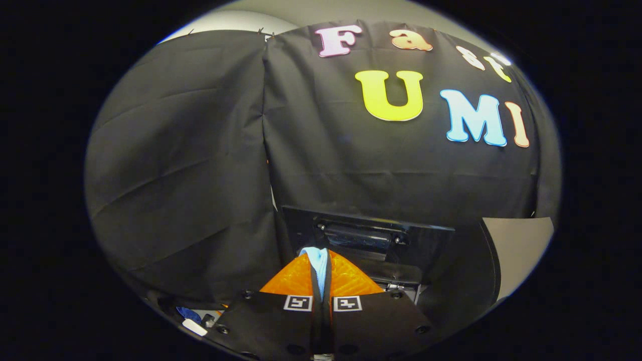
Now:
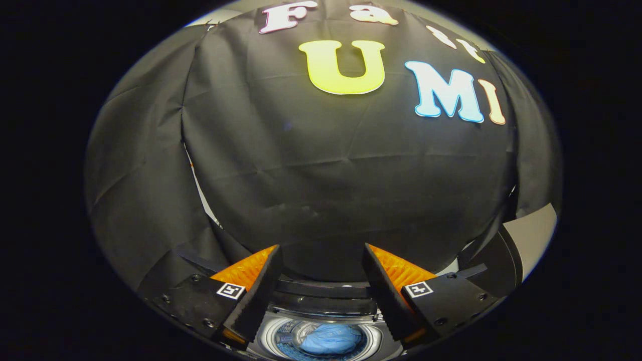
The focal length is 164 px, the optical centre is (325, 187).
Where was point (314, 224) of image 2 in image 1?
[356, 221]
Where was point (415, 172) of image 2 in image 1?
[443, 187]
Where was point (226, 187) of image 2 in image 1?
[294, 183]
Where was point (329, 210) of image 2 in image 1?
[370, 211]
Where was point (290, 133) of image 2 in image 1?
[349, 148]
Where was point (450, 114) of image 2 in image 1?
[476, 139]
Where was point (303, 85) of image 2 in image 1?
[360, 111]
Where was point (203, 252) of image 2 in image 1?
[259, 233]
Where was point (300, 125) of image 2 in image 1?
[357, 143]
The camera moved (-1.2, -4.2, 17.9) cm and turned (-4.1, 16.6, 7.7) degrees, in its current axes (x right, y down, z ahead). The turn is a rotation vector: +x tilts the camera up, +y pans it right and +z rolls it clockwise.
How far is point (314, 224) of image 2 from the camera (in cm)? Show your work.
In image 1: (356, 221)
Lens distortion: too large to triangulate
Depth ≈ 67.3 cm
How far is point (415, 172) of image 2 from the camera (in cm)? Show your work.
In image 1: (443, 187)
Lens distortion: too large to triangulate
Depth ≈ 59.1 cm
